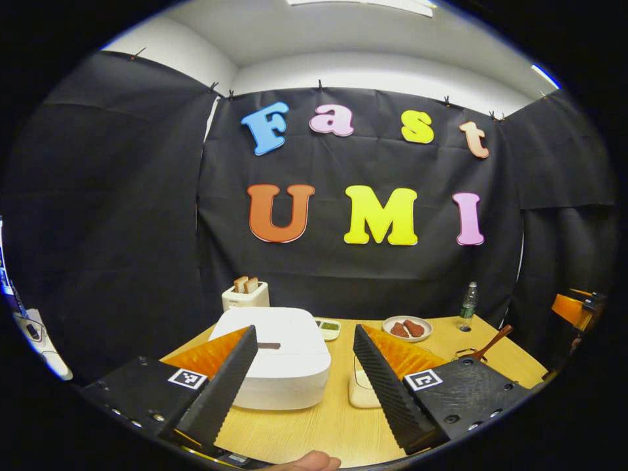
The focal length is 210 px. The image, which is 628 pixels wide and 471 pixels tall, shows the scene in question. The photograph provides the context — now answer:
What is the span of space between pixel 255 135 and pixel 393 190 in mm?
735

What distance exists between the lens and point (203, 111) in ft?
2.571

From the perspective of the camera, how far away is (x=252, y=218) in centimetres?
90.6

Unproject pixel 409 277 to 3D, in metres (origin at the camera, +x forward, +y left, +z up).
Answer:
(0.853, -0.431, -0.210)

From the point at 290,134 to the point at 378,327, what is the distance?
3.442 ft

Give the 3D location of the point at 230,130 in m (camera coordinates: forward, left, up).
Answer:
(0.906, 0.436, 0.628)

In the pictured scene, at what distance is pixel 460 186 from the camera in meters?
0.817

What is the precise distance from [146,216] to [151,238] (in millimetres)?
103

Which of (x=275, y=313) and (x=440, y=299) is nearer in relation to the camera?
(x=275, y=313)

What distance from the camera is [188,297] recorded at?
801mm

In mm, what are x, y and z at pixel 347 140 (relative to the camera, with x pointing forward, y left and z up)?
(886, -155, 507)

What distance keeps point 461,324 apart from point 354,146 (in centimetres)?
96.9

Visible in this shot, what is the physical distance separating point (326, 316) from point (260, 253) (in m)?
0.441

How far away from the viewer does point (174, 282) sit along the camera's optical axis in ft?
2.444

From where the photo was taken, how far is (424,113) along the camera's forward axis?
0.847 metres

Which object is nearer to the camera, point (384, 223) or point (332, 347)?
point (332, 347)

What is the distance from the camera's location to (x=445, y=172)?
2.720ft

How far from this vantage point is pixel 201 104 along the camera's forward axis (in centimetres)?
75.6

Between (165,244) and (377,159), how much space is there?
1022mm

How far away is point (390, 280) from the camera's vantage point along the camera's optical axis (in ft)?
2.842

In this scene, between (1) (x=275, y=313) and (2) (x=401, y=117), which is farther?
(2) (x=401, y=117)
